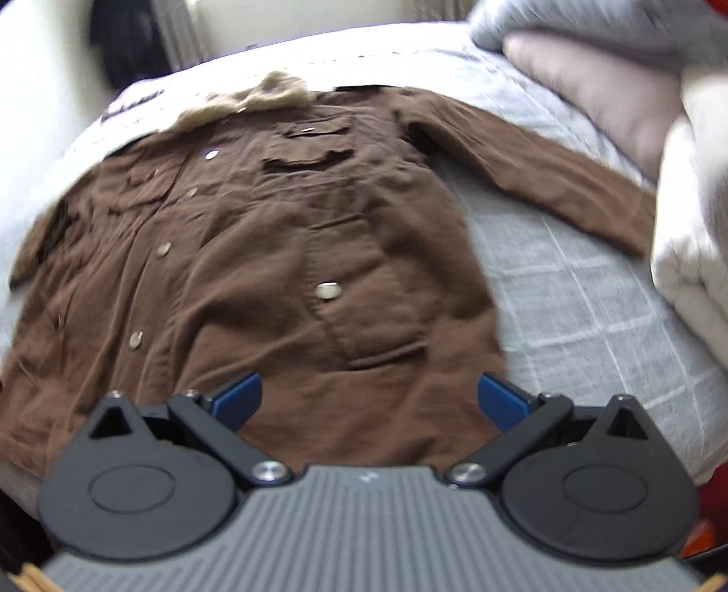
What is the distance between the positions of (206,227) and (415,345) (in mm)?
245

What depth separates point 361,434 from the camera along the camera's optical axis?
0.170 metres

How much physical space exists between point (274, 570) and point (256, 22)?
2715 millimetres

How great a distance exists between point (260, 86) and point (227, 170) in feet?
0.861

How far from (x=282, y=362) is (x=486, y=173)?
0.906 ft

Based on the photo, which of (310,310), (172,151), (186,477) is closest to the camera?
(186,477)

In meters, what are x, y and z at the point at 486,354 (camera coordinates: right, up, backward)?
(0.072, -0.035, -0.193)

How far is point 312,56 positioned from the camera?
34.14 inches

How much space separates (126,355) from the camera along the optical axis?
0.771 feet

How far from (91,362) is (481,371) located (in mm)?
330

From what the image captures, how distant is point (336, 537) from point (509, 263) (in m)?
0.273

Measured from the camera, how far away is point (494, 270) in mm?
272

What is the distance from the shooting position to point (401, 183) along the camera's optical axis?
0.981 feet

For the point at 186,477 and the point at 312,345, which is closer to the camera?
the point at 186,477

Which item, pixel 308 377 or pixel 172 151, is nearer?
pixel 308 377

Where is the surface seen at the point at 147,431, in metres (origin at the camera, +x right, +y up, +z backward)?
(-0.051, -0.031, -0.061)

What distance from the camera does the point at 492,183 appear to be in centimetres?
32.6

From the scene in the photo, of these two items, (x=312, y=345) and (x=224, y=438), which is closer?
(x=224, y=438)

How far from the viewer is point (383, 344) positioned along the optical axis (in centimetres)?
21.2

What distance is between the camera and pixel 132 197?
1.336 ft

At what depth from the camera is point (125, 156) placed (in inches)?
19.51

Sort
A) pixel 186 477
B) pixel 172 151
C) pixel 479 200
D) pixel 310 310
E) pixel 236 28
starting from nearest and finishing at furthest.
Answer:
pixel 186 477 → pixel 310 310 → pixel 479 200 → pixel 172 151 → pixel 236 28

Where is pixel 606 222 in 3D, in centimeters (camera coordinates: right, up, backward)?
(24.6, 7.6, -27.9)
